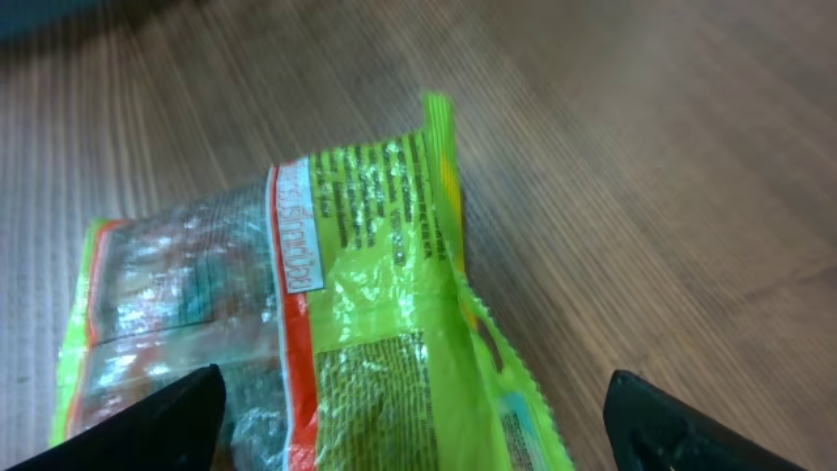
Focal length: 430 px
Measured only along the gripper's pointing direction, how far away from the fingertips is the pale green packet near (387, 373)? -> about 0.9 inches
